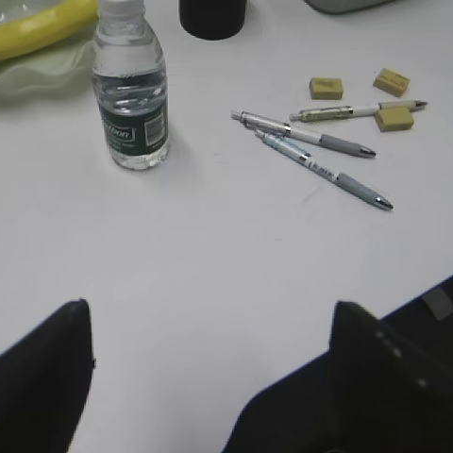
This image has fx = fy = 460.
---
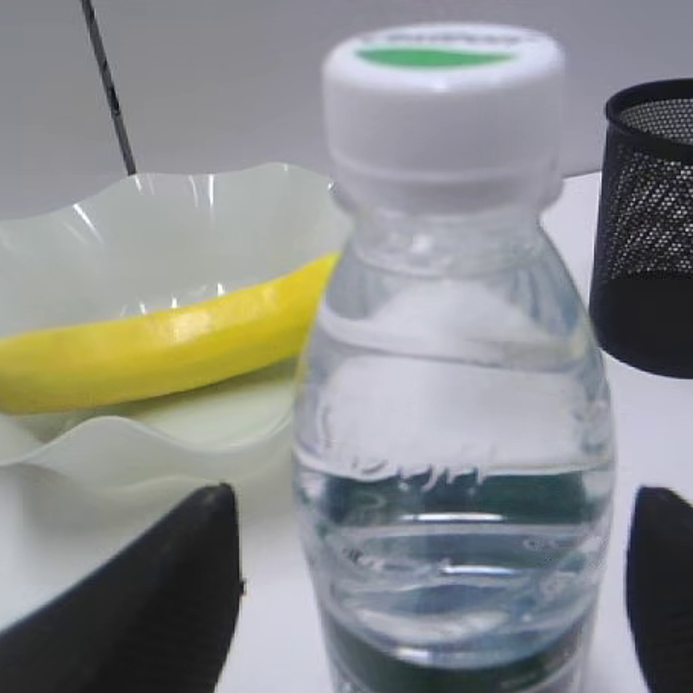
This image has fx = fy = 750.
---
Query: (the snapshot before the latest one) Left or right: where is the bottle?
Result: Left
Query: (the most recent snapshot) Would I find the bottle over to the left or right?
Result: Right
